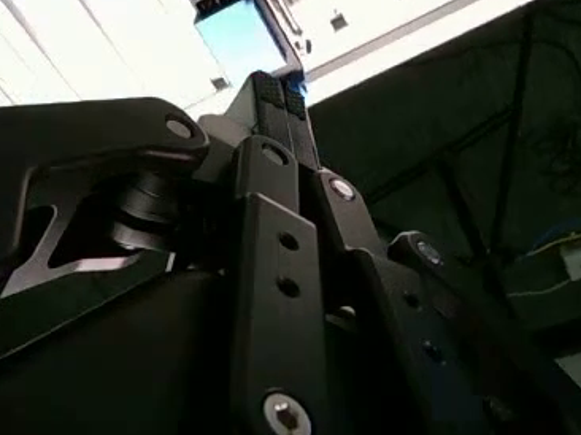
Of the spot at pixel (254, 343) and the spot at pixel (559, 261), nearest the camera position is the spot at pixel (254, 343).
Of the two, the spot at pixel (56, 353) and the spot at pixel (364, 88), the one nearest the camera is the spot at pixel (56, 353).
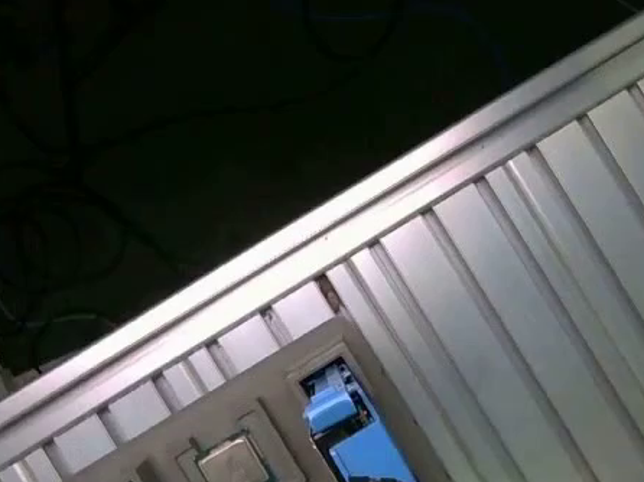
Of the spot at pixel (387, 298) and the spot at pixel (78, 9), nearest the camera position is the spot at pixel (387, 298).
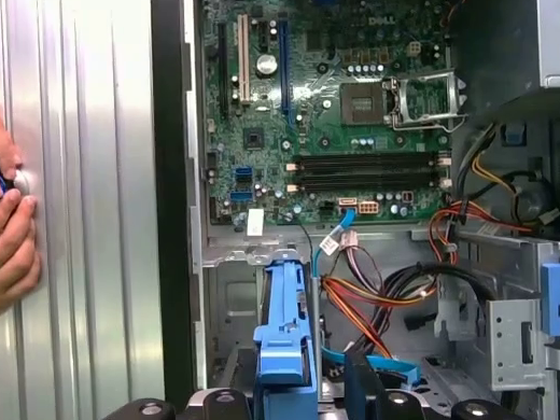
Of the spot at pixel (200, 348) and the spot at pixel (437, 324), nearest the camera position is the spot at pixel (200, 348).
